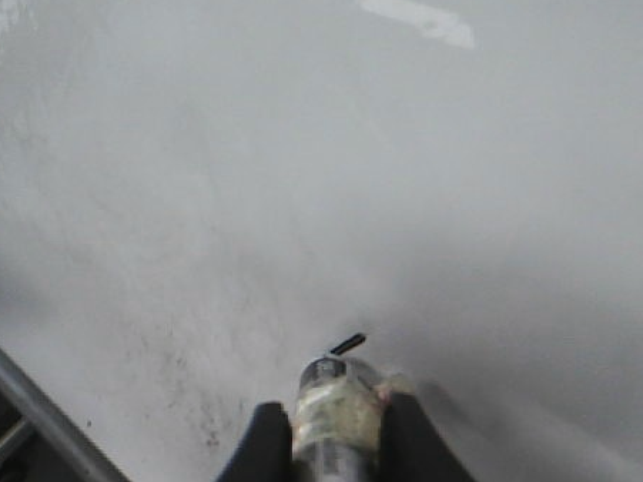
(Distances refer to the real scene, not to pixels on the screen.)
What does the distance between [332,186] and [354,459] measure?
114 mm

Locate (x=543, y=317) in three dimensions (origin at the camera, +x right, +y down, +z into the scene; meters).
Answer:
(0.053, 0.018, 0.165)

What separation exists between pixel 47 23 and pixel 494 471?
0.227 metres

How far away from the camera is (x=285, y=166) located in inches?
8.16

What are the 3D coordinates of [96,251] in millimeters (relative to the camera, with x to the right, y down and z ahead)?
(-89, 4, 279)

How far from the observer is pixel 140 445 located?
28.5 centimetres

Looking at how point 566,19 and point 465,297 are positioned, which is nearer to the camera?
point 566,19

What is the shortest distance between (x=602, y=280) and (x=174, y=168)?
14.4 centimetres

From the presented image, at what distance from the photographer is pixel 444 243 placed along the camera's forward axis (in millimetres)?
178

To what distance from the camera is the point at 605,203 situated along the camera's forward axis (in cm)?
15.2

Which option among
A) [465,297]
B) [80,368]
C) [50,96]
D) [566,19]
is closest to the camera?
[566,19]

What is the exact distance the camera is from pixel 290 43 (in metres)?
0.198

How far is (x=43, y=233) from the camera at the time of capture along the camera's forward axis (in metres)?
0.304

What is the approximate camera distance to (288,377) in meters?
0.222

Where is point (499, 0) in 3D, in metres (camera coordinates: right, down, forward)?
(0.040, -0.054, 0.160)

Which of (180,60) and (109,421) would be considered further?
(109,421)

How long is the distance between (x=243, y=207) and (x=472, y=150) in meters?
0.081

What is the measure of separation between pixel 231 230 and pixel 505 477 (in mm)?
111

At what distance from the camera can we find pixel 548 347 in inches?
6.53

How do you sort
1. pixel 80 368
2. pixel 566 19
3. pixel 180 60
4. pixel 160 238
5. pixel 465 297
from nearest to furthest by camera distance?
pixel 566 19 < pixel 465 297 < pixel 180 60 < pixel 160 238 < pixel 80 368

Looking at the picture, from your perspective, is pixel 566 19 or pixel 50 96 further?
pixel 50 96

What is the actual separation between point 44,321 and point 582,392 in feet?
0.796

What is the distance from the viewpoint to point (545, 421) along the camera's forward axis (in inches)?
6.68
